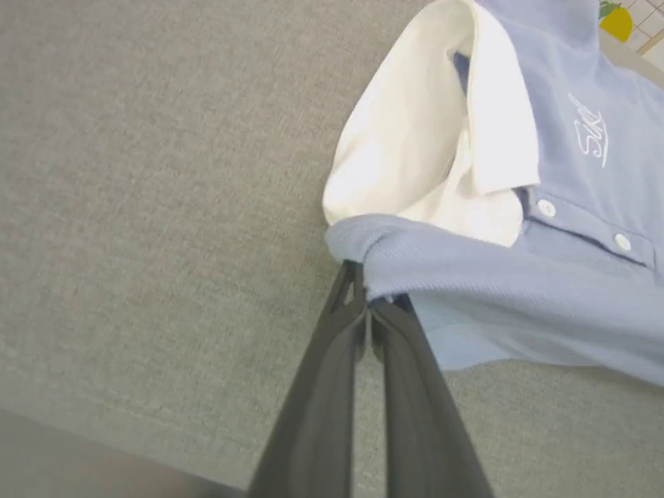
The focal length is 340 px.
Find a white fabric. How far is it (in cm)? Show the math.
Location: (436, 149)
Edges: (356, 106), (535, 129)
Span in the image = sqrt((535 - 356)^2 + (129 - 106)^2) = 180 px
Actual span ≈ 10.8 cm
Depth = focal length * actual span / span in the image = 340 * 10.8 / 180 = 20.4 cm
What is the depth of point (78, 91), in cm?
16.5
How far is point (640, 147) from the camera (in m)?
0.267
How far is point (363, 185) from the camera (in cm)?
17.5
